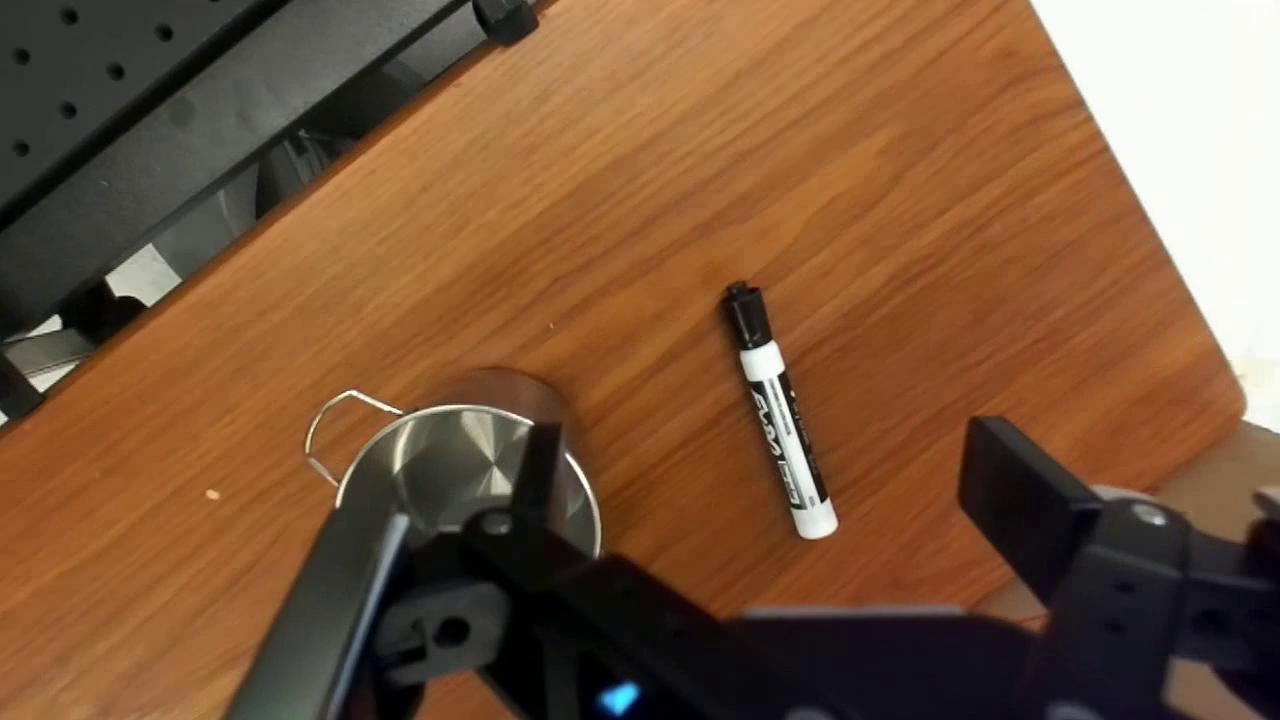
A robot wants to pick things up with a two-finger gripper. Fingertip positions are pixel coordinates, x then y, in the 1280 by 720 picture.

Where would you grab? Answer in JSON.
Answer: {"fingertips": [[736, 424], [816, 394]]}

